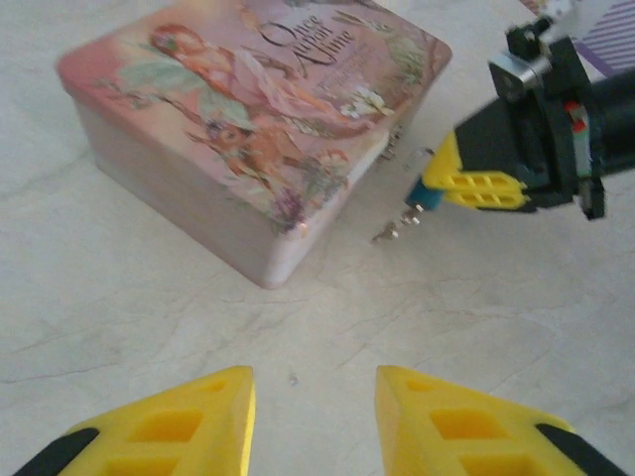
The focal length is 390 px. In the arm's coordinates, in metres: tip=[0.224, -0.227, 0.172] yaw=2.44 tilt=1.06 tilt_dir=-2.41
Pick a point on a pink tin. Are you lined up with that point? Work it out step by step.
Pink tin: at (241, 118)
Where the gripper would land if lowered straight down: (248, 449)
Error right in the picture ≈ -0.027 m
Error up in the picture ≈ 0.165 m
Picture right, in the arm's axes = (cos(yaw), sin(yaw)) = (cos(2.44), sin(2.44)) = (-0.764, 0.645)
Picture up, in the arm's axes = (-sin(yaw), cos(yaw)) = (-0.645, -0.764)
Move = error right * picture right + error up * picture up = -0.027 * (-0.764, 0.645) + 0.165 * (-0.645, -0.764) = (-0.086, -0.143) m
New position = tip + move = (0.224, -0.227) + (-0.086, -0.143) = (0.138, -0.370) m
Length of the move = sqrt((-0.086)^2 + (-0.143)^2) = 0.167 m
Lined up (within 0.02 m)? 0.167 >= 0.02, so no
